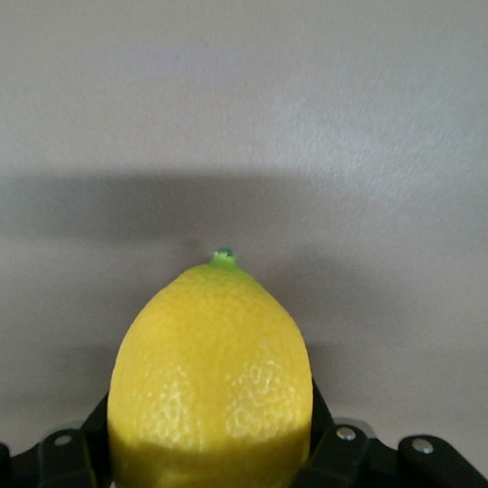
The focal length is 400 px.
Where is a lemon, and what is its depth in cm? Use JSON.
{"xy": [211, 396], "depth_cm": 10.7}
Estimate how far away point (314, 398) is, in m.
0.133
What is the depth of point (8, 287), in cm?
18.5
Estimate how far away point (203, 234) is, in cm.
17.6
